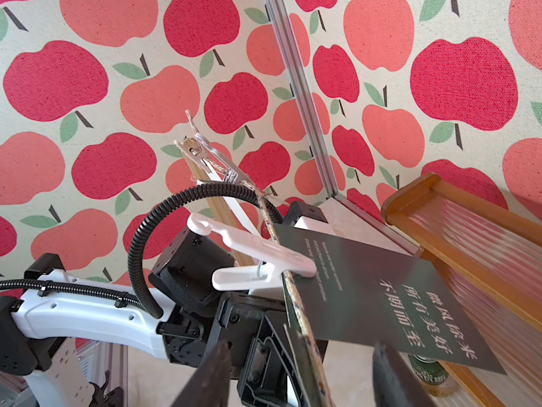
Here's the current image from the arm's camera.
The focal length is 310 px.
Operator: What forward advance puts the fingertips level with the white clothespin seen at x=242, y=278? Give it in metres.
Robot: 0.104
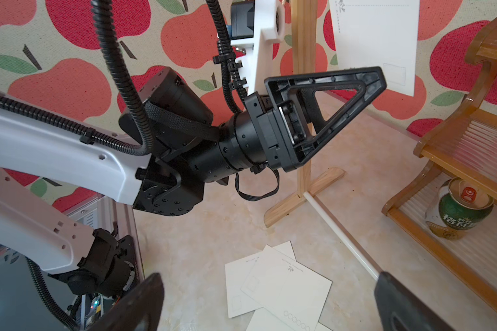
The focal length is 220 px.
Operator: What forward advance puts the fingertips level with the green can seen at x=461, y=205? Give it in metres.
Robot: 0.201
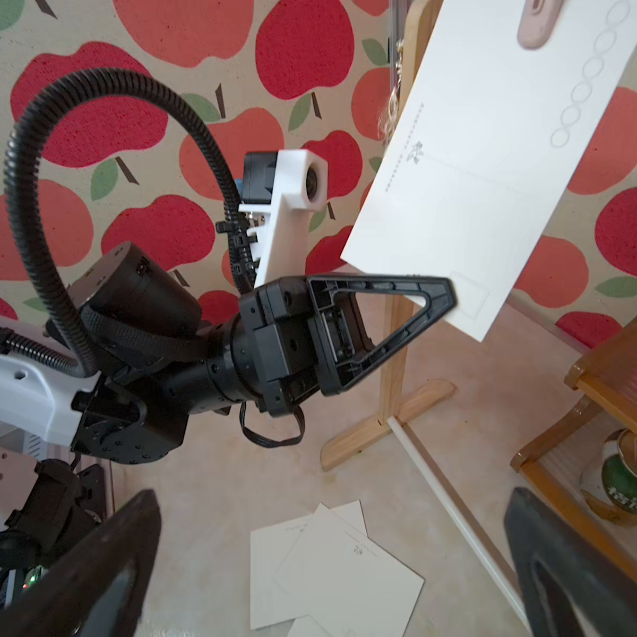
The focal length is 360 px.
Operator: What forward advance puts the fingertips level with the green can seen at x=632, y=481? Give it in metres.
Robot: 0.171
